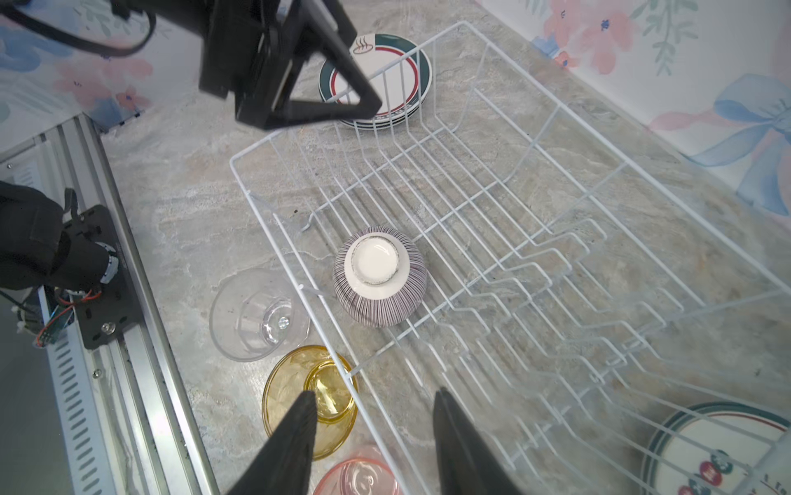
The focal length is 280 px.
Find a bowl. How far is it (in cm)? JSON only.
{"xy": [380, 272], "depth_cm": 27.7}
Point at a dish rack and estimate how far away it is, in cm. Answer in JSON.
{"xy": [600, 315], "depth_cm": 32.7}
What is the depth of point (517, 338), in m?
0.324
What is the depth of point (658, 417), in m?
0.289
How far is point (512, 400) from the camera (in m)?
0.304
